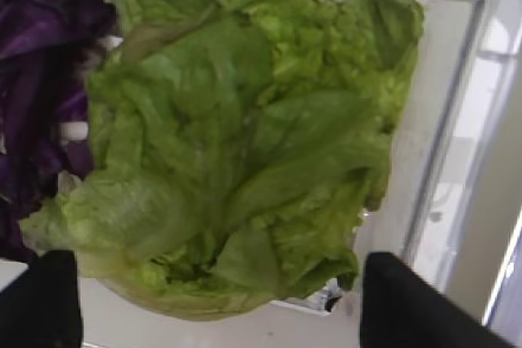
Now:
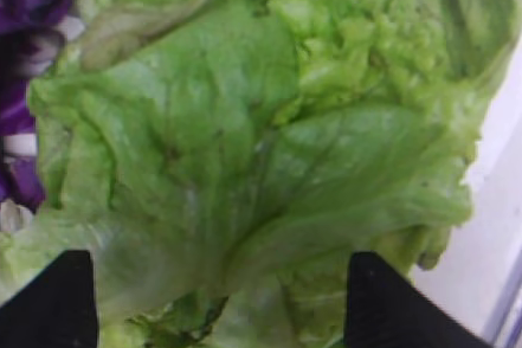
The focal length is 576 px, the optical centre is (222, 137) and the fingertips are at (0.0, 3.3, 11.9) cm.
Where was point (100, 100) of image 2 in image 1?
[135, 83]
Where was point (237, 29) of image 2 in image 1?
[228, 34]
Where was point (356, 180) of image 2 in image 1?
[316, 142]
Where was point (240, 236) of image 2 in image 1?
[235, 184]
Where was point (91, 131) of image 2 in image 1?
[130, 106]
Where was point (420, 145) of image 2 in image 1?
[357, 111]
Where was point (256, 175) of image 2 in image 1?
[245, 141]
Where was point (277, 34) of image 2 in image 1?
[256, 39]
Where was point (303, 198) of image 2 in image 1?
[279, 158]
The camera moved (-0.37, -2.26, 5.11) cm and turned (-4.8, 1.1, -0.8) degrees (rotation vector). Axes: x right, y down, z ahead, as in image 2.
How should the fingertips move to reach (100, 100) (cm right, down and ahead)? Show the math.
Match in image 1: (135, 83)
Lens distortion: small
With the camera's turn undone = (135, 83) rotated by (4.8, -1.1, 0.8) degrees = (124, 32)
Disparity in y = 32 - 100 = -68 px
Pixels from centre = 32 - 137 = -105 px
Depth = (focal length * move down - pixels from centre * move ahead) / disparity = (576 * (-2.26) - (-105) * 5.11) / (-68) = (-1301.76 - (-536.55)) / (-68) = -765.21 / (-68) = 11.3 cm
Right of the camera = (x - centre x) * depth / focal length = (100 - 222) * 11.3 / 576 = -2.4 cm
Down from the camera = (y - centre y) * depth / focal length = (100 - 137) * 11.3 / 576 = -0.7 cm
From the fingertips = (right, down, depth) - fingertips = (-2.4, -0.7, 11.3) - (0.0, 3.3, 11.9) = (-2.4, -4.0, -0.6) cm
Between the fingers? no
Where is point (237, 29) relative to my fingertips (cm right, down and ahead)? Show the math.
Match in image 1: (228, 34)
Lens distortion: small
With the camera's turn undone = (228, 34) rotated by (4.8, -1.1, 0.8) degrees = (219, -17)
Disparity in y = -17 - 29 = -46 px
Pixels from centre = -17 - 137 = -154 px
Depth = (focal length * move down - pixels from centre * move ahead) / disparity = (576 * (-2.26) - (-154) * 5.11) / (-46) = (-1301.76 - (-786.94)) / (-46) = -514.82 / (-46) = 11.2 cm
Right of the camera = (x - centre x) * depth / focal length = (237 - 222) * 11.2 / 576 = 0.3 cm
Down from the camera = (y - centre y) * depth / focal length = (29 - 137) * 11.2 / 576 = -2.1 cm
From the fingertips = (right, down, depth) - fingertips = (0.3, -2.1, 11.2) - (0.0, 3.3, 11.9) = (0.3, -5.4, -0.7) cm
Between the fingers? no
